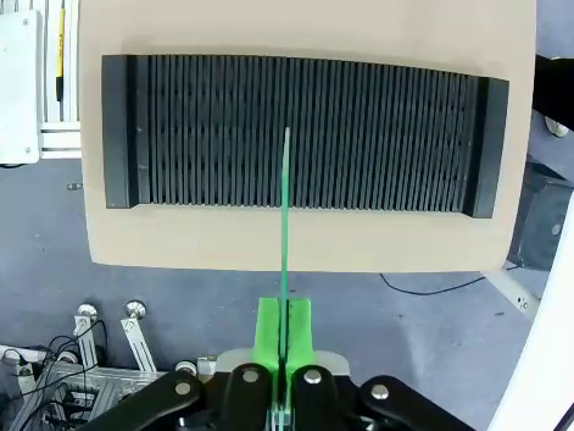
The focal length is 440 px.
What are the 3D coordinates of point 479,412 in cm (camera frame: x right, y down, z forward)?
(98.0, 99.5, 191.0)

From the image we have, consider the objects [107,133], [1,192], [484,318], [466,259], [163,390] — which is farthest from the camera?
[484,318]

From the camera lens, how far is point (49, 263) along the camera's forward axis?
1.483m

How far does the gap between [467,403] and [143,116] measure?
2029 millimetres

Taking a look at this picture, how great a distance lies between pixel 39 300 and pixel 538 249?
1.790 metres

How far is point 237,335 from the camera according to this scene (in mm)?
1625

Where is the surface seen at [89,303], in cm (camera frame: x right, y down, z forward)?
(-75.9, 34.2, 154.2)

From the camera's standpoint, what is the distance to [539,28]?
1.318 metres

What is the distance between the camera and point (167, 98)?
1.559 ft

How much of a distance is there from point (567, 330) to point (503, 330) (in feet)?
3.974

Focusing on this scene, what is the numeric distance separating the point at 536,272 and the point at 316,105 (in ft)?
5.107

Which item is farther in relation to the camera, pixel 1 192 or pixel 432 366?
pixel 432 366

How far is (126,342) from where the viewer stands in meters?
1.601

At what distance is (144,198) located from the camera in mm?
508

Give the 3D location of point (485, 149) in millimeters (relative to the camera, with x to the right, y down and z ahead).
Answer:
(247, -81, 500)

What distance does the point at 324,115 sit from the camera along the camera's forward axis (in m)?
0.500

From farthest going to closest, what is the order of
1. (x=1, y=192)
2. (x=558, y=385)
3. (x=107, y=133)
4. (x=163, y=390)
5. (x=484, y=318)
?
(x=484, y=318)
(x=1, y=192)
(x=558, y=385)
(x=107, y=133)
(x=163, y=390)

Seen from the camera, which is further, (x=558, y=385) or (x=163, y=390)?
(x=558, y=385)

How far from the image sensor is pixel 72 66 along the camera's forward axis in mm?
591

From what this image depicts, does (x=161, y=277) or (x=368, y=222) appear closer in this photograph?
(x=368, y=222)

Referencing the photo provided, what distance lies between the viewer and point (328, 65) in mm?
481

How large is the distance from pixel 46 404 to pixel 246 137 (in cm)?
138.3

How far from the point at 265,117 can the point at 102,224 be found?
0.252 m
